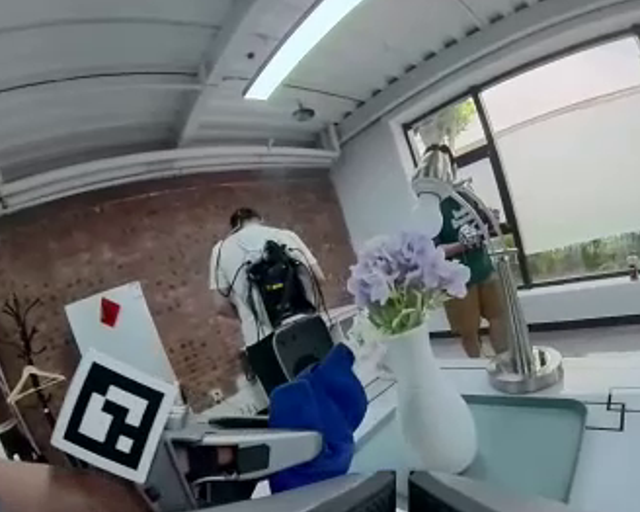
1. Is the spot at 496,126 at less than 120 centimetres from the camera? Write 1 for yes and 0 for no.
0
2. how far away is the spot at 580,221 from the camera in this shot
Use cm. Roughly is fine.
The camera is 215 centimetres from the spot at 580,221.
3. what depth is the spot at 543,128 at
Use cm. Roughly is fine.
It's about 233 centimetres away.
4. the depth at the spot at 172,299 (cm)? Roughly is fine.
273 centimetres from the camera.
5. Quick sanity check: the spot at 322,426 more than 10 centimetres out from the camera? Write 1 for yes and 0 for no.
1
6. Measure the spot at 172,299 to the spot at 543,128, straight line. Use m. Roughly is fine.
Best guess: 3.82 metres.
